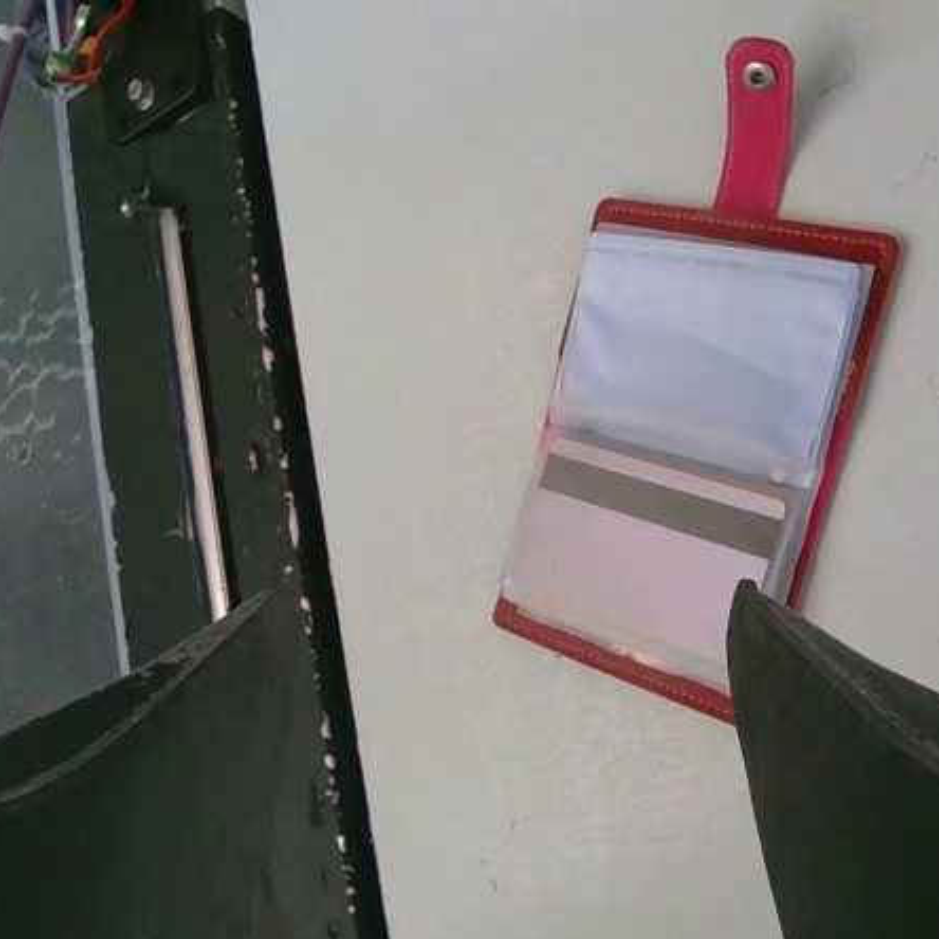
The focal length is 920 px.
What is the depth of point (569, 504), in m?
0.317
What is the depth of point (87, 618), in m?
0.463
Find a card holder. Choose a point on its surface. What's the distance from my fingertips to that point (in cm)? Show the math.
Where the fingertips would meet: at (512, 611), depth ~ 14.9 cm
Card holder: at (728, 307), depth ~ 29.1 cm
Forward = object depth - fingertip depth = 29.1 - 14.9 = 14.2 cm
Right of the fingertips ~ 6.7 cm
Down from the fingertips ~ -8.1 cm
Distance = sqrt(forward**2 + right**2 + down**2) = sqrt(14.2**2 + 6.7**2 + (-8.1)**2) = 17.7 cm
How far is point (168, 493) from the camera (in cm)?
43.4
